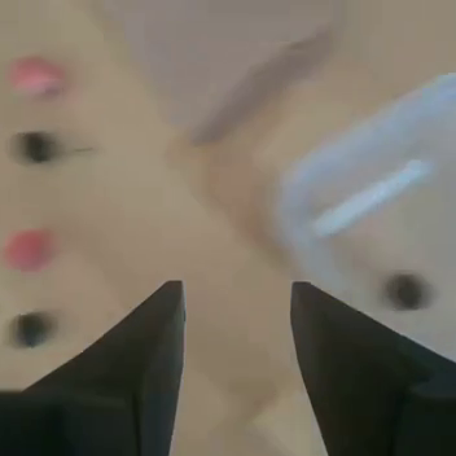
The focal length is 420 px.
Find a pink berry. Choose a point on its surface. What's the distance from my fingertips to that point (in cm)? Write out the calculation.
Where the fingertips would meet: at (249, 305), depth ≈ 10.9 cm
Pink berry: at (30, 248), depth ≈ 31.1 cm
Forward = object depth - fingertip depth = 31.1 - 10.9 = 20.2 cm
Right of the fingertips ≈ -14.2 cm
Down from the fingertips ≈ -0.8 cm
Straight-line distance = √(forward² + right² + down²) = √(20.2² + (-14.2)² + (-0.8)²) = 24.7 cm
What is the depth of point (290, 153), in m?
0.284
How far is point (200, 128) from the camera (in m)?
0.287
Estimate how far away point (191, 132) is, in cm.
29.5
